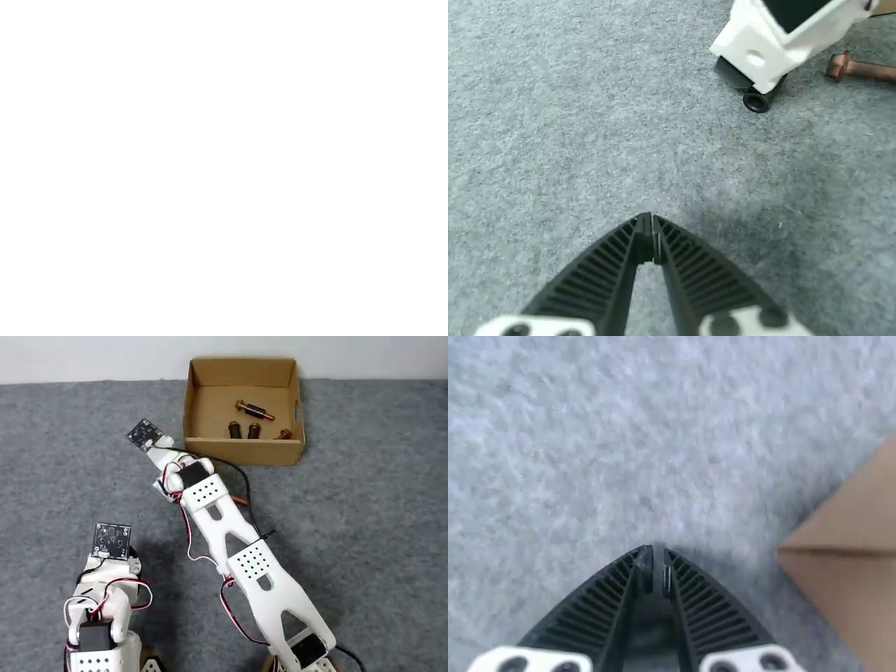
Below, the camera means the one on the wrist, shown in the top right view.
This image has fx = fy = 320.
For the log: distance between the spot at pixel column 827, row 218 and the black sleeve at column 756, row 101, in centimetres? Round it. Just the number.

7

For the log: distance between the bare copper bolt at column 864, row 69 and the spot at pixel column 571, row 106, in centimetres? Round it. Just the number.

17

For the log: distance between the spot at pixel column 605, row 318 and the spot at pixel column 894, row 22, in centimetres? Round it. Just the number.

22

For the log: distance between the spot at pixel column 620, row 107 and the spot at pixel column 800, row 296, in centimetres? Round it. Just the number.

13

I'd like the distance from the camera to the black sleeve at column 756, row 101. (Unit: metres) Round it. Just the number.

0.17

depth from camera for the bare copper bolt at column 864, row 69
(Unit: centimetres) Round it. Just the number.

17

